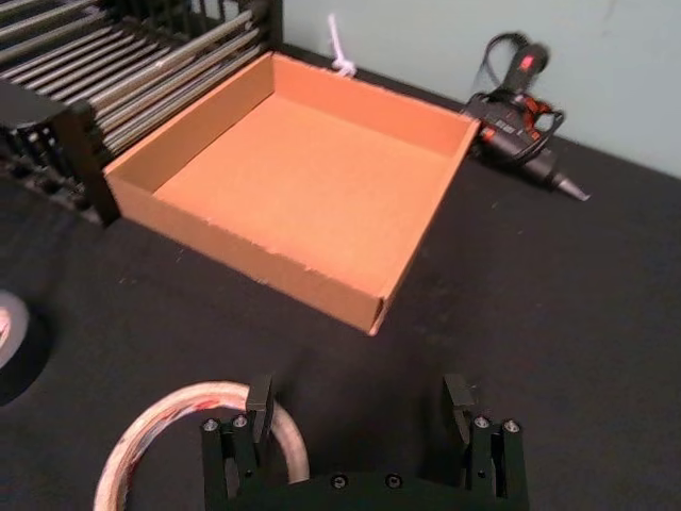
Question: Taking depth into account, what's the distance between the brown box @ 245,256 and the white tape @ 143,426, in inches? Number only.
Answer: 4.1

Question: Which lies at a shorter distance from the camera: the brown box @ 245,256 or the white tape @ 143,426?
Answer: white tape

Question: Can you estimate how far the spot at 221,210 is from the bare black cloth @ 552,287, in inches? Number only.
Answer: 9.3

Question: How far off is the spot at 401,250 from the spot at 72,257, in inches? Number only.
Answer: 8.5

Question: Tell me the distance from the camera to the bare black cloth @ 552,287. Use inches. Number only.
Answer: 11.1

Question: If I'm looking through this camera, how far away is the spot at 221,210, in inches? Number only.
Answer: 11.9

